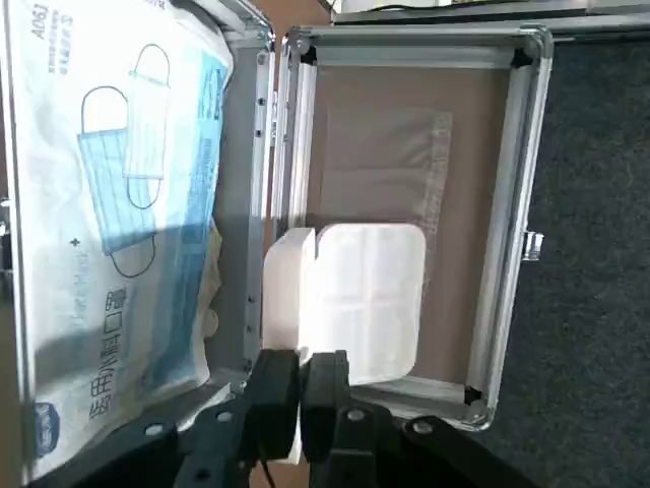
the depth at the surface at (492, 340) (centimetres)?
It's roughly 25.5 cm from the lens.
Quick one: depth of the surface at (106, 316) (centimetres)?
Somewhere near 19.1 cm.
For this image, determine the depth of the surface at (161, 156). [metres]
I'd say 0.201 m.
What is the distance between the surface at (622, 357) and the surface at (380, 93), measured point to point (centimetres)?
That's roughly 66.2 cm.
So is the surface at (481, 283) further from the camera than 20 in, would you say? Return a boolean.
False
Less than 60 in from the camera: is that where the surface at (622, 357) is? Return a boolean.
True
